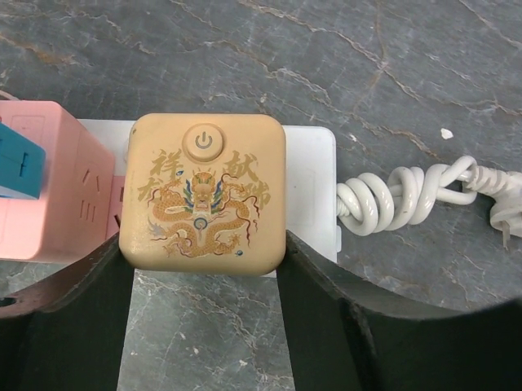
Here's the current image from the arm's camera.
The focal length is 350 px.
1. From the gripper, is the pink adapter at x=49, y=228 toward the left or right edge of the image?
left
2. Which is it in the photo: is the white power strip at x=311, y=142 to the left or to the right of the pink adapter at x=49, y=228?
right
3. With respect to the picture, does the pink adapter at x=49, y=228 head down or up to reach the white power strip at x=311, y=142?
up
